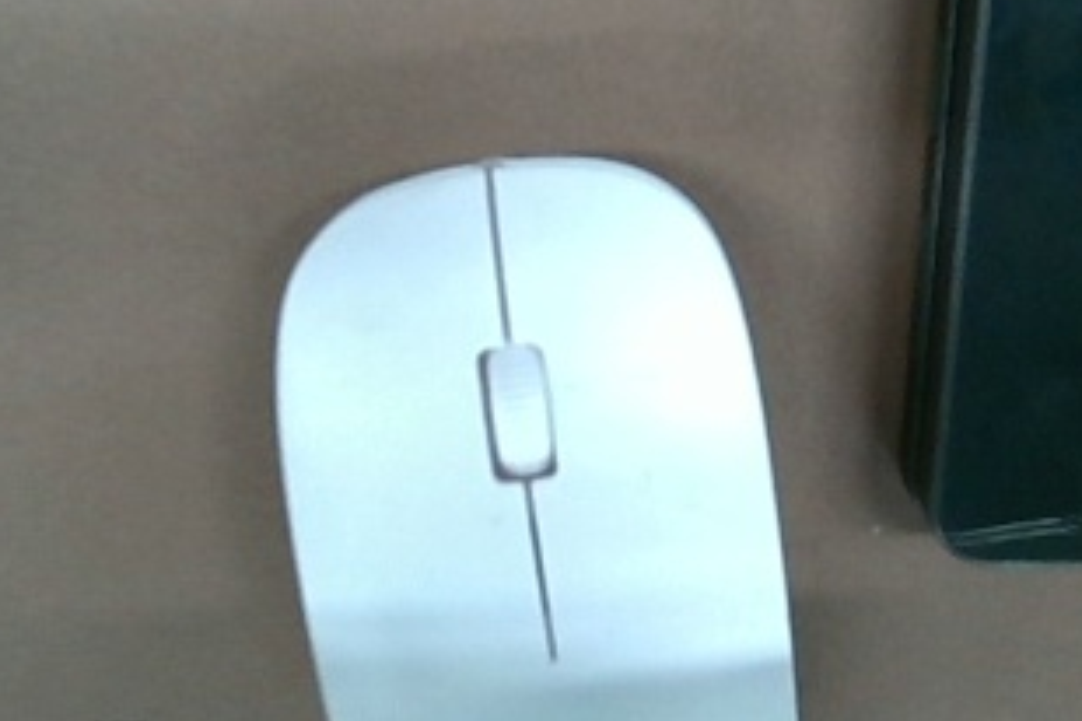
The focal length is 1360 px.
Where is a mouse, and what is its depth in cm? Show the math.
Pixel: (523, 421)
Edge pixels: (301, 588), (779, 520)
Size in the image = sqrt((779 - 301)^2 + (588 - 520)^2) = 483 px
Real size ≈ 5.6 cm
Depth = focal length * real size / size in the image = 1360 * 5.6 / 483 = 15.8 cm
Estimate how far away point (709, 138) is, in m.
0.17
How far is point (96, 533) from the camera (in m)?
0.18
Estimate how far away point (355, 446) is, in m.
0.15
